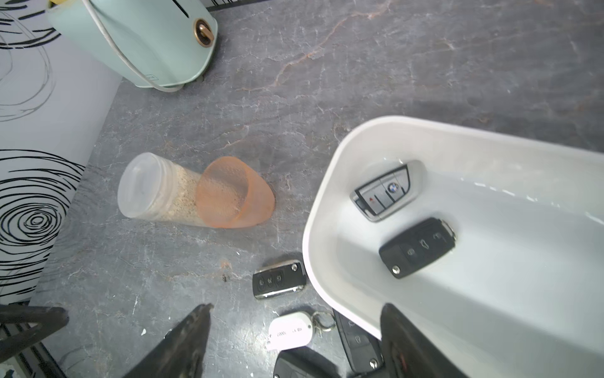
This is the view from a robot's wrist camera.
forward TCP travel left to the black car key seen at 422,243 (cm)	9
gripper lateral delta to the black car key seen at 422,243 (cm; count right as positive)	12
